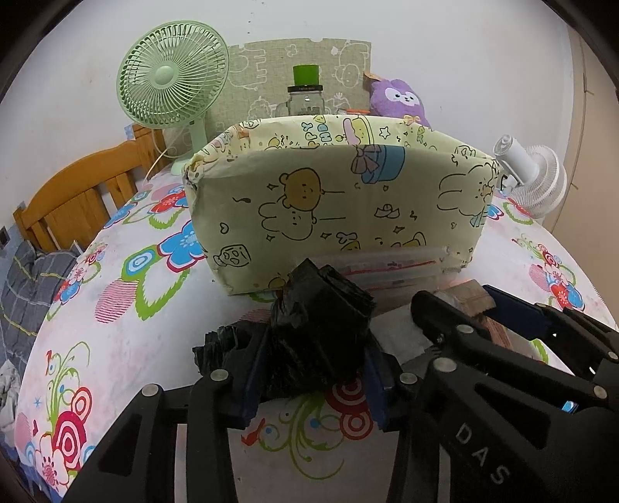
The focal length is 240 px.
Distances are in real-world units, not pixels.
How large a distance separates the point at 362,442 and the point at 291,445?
35 millimetres

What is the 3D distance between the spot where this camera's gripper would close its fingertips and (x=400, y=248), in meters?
0.076

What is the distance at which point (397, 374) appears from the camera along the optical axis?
0.244 ft

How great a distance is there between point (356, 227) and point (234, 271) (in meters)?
0.080

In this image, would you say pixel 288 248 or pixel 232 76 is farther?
pixel 232 76

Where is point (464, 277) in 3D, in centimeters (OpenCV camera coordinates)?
(12.6, 0.6, 16.9)

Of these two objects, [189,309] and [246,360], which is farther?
[189,309]

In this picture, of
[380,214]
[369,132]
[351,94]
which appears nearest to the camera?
[380,214]

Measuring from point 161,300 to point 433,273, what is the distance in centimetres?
20.2

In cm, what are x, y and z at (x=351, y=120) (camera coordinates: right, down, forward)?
(4.2, -15.8, 21.3)

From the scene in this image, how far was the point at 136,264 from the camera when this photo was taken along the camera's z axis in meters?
0.201

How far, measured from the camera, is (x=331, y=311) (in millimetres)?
95

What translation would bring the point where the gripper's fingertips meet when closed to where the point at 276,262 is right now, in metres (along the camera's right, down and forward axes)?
(-0.021, -0.040, 0.013)

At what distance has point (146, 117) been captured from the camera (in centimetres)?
27.8

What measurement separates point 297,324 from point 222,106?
608mm

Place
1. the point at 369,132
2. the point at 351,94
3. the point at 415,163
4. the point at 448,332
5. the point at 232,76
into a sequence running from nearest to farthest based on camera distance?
1. the point at 448,332
2. the point at 415,163
3. the point at 369,132
4. the point at 232,76
5. the point at 351,94

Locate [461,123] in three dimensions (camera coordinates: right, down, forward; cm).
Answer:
(47.3, -46.5, 53.4)

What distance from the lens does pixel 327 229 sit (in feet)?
0.426

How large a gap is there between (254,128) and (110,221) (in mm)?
302

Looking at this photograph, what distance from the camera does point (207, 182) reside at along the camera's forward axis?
99 mm

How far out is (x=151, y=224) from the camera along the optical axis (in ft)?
0.846

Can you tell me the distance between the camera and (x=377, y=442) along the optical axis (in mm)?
92

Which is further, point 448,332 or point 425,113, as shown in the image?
point 425,113

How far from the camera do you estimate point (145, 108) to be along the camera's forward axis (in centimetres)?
26.0

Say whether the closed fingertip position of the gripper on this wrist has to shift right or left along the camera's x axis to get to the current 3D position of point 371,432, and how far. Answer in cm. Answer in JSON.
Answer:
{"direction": "right", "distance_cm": 3.0}

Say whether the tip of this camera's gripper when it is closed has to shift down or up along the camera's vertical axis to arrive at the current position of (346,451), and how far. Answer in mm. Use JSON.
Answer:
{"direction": "down", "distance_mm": 53}

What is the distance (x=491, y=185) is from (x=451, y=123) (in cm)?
65.9
